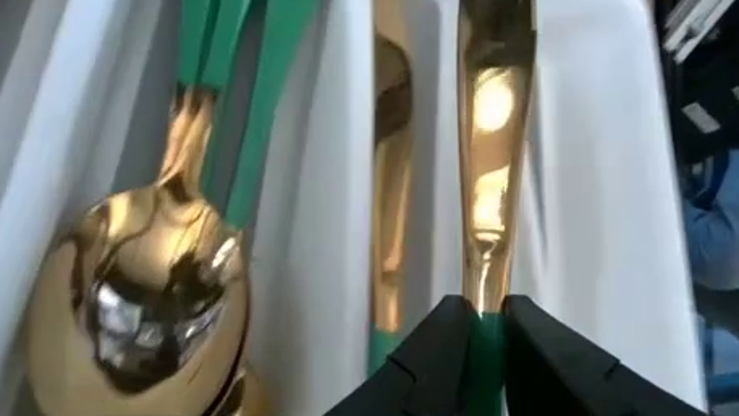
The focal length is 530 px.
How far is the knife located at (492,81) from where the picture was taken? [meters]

0.106

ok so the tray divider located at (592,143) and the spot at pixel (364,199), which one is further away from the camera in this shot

tray divider located at (592,143)

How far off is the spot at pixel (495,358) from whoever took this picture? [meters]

0.091

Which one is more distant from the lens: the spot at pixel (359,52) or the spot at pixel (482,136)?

spot at pixel (359,52)

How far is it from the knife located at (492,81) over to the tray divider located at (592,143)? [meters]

0.121

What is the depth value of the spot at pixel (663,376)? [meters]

0.162

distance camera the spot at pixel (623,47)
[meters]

0.205

